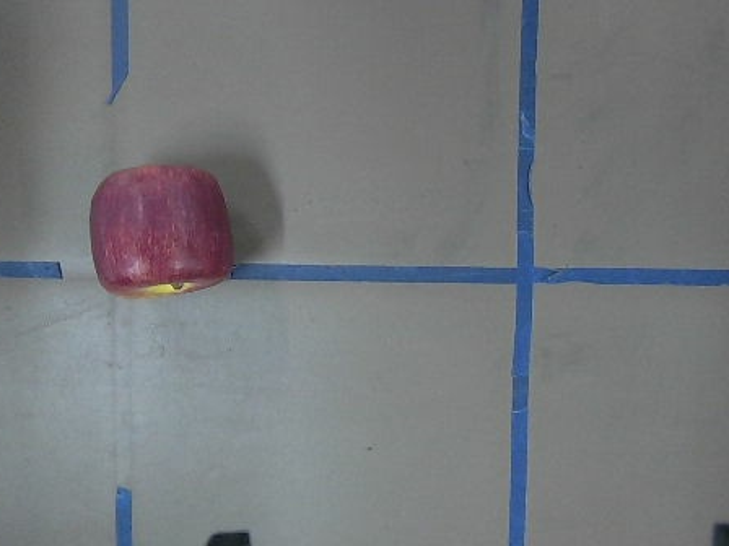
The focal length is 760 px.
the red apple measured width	7.1 cm.
